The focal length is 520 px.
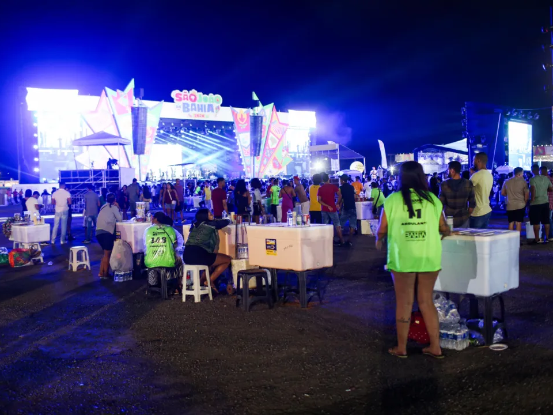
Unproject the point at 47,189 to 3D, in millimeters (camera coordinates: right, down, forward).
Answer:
(-14641, -1124, 33081)

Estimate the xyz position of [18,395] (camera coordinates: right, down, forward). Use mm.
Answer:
(-2018, 1472, 4045)

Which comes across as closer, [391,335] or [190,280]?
[391,335]

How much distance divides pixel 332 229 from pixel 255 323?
1.62 meters

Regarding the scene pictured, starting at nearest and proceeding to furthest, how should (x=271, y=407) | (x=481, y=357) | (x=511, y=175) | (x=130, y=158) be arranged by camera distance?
(x=271, y=407) < (x=481, y=357) < (x=511, y=175) < (x=130, y=158)

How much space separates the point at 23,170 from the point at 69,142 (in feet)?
15.2

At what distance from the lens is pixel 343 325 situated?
5.71m

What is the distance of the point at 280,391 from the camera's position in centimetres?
393

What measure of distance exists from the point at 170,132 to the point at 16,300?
33.9 metres

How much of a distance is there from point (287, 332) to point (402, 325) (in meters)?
1.44

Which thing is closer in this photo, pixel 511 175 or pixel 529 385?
pixel 529 385

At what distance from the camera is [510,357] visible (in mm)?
4456

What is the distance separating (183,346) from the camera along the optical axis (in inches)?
203

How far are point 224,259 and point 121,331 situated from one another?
2.06 meters

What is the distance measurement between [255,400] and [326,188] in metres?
8.60

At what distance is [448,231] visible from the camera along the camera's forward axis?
4.46 metres

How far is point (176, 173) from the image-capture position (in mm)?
40692

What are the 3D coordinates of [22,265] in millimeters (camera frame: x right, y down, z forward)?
(-5341, 1215, 10854)

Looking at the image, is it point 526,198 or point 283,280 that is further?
point 526,198

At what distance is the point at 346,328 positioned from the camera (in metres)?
5.59

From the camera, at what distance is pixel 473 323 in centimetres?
500

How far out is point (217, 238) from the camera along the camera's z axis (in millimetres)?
7398

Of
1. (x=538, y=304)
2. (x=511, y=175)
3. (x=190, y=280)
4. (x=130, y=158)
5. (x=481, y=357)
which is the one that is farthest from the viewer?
(x=130, y=158)
